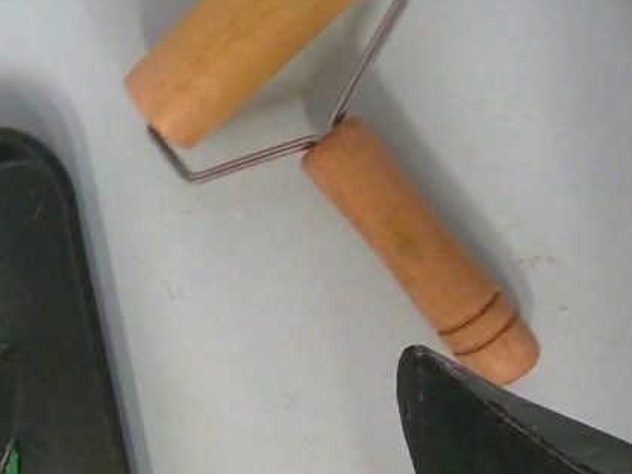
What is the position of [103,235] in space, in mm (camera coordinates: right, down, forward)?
(-101, -1, 300)

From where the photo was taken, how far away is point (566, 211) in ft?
0.875

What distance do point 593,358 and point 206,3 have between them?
7.94 inches

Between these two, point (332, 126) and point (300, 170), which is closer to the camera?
point (332, 126)

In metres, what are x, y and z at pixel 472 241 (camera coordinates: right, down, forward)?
(0.060, 0.002, 0.273)

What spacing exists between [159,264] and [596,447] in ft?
0.764

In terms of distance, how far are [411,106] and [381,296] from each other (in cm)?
7.8

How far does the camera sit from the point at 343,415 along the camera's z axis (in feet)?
0.959

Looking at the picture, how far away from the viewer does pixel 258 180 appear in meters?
0.285

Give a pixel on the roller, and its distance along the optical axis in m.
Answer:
(247, 29), 0.238 m

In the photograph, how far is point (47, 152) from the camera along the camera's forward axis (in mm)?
281

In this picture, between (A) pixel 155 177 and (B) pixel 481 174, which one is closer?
(B) pixel 481 174

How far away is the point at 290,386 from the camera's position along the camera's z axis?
0.966 ft

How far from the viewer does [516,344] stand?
0.253 metres

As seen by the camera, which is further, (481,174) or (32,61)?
(32,61)

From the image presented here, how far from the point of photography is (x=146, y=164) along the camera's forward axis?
292 millimetres

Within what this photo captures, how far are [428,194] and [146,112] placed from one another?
0.382 feet

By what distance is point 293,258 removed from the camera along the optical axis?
0.940 ft
